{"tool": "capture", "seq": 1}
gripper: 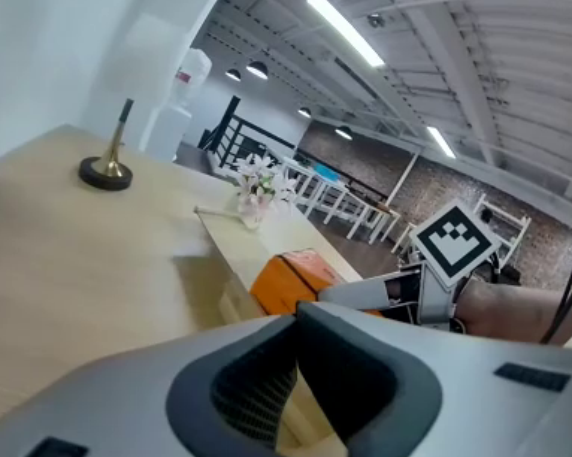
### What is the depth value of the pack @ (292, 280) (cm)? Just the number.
26.6

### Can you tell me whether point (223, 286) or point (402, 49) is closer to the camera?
point (223, 286)

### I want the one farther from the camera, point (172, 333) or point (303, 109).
point (303, 109)

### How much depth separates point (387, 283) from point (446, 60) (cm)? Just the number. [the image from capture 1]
142.9

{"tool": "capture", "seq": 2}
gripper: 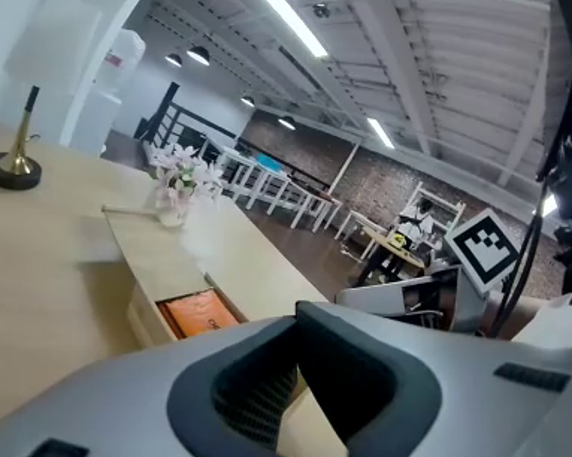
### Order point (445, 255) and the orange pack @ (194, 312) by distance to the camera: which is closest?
point (445, 255)

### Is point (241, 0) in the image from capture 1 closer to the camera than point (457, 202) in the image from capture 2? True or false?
true

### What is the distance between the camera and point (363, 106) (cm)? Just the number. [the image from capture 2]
385.7

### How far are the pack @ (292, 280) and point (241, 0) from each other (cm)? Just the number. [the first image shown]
464.9

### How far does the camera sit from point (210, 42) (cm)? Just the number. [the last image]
372.4

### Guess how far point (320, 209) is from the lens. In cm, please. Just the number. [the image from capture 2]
435.2

